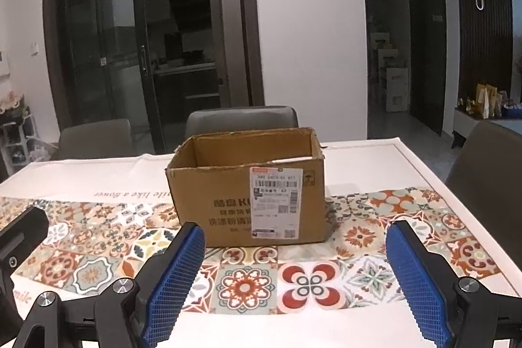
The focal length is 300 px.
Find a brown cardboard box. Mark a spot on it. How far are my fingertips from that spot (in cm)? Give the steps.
Where the fingertips would meet: at (296, 226), depth ≈ 12.9 cm
Brown cardboard box: at (208, 173), depth ≈ 39.9 cm
Forward = object depth - fingertip depth = 39.9 - 12.9 = 27.0 cm
Right of the fingertips ≈ -12.0 cm
Down from the fingertips ≈ 0.2 cm
Straight-line distance = √(forward² + right² + down²) = √(27.0² + (-12.0)² + 0.2²) = 29.5 cm
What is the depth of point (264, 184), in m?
0.41
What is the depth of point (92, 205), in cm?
58.1
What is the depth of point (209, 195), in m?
0.41
